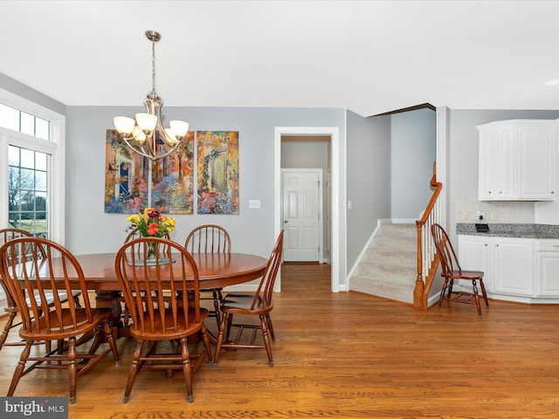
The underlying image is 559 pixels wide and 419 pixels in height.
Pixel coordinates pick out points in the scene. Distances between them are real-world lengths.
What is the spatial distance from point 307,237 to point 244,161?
2.75 meters

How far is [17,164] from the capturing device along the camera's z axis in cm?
346

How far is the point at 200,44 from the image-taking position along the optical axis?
2.60 metres

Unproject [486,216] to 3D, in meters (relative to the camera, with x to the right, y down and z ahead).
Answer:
(2.67, 0.08, 4.12)

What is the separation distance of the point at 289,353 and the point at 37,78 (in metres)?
3.66

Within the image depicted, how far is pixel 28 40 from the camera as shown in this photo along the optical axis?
2572 mm

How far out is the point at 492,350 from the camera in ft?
8.04

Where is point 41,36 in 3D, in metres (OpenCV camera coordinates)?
(-1.86, -1.36, 2.50)

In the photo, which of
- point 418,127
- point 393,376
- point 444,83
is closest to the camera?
point 393,376

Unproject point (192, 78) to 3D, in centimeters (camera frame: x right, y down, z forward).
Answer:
(-90, -136, 332)

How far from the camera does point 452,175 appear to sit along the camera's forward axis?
4137 millimetres

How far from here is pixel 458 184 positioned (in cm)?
414

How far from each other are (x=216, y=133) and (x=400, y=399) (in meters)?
3.50

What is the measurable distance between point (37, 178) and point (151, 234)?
2566mm

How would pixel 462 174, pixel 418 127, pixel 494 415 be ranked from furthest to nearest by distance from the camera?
pixel 418 127, pixel 462 174, pixel 494 415

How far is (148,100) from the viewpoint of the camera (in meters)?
2.45

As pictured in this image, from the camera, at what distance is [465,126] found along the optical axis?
414 cm

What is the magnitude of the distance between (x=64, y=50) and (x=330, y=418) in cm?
339

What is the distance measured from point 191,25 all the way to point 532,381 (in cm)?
332

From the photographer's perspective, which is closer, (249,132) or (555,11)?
(555,11)

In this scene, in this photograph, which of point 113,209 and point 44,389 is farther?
point 113,209

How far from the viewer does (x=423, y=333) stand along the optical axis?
9.17 ft

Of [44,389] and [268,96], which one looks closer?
[44,389]
